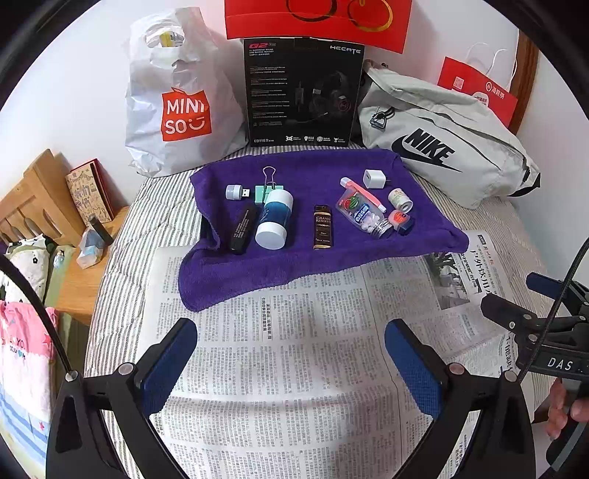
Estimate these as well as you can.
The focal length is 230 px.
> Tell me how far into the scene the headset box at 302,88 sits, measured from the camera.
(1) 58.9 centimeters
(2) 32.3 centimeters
(2) 32.3 centimeters
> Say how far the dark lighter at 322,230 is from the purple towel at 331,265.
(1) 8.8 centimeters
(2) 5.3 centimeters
(2) 5.3 centimeters
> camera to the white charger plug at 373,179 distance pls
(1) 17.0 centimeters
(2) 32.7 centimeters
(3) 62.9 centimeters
(2) 32.7 centimeters
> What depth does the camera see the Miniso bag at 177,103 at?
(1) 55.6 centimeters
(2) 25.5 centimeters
(2) 25.5 centimeters
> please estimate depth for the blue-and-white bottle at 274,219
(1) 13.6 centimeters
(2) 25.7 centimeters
(2) 25.7 centimeters
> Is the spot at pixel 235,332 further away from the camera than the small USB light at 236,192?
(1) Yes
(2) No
(2) No
